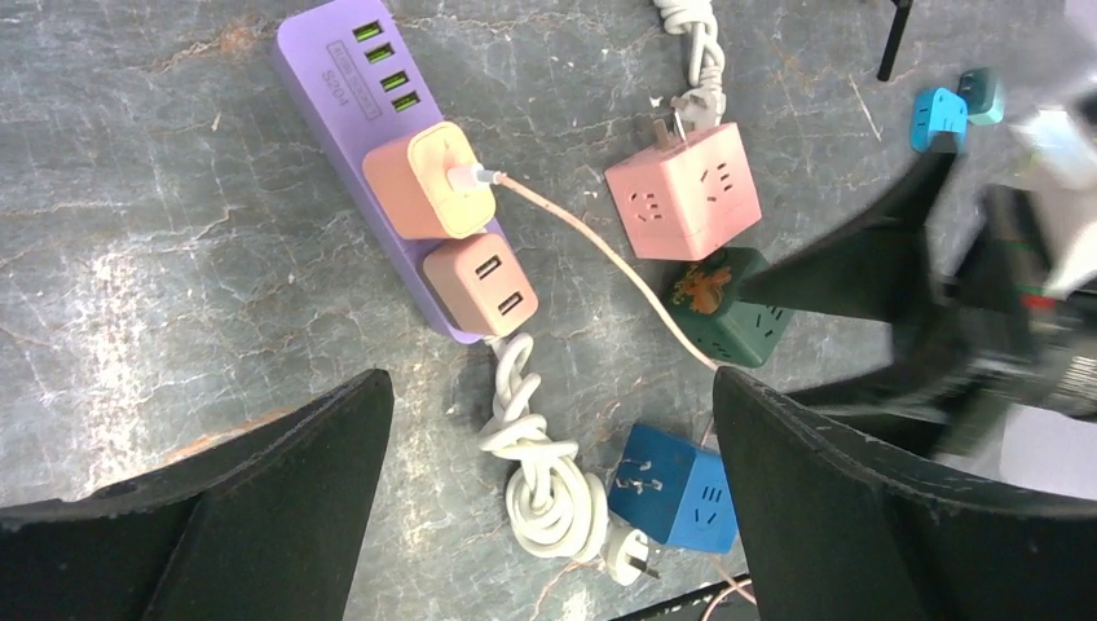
If the purple power strip were in the middle of the frame, which direction, left or right, would the camera turn to put the blue socket cube at (x=674, y=484) there instead?
Answer:
Right.
If I exchange the positions of the blue socket cube at (x=674, y=484) and the pale yellow charger plug, which way does the blue socket cube at (x=674, y=484) travel in this photo, right or left?
Answer:
Left.
Would the blue socket cube at (x=674, y=484) lead if the blue socket cube at (x=674, y=484) and the pinkish adapter got reeled in toward the camera together?
Answer:
No.
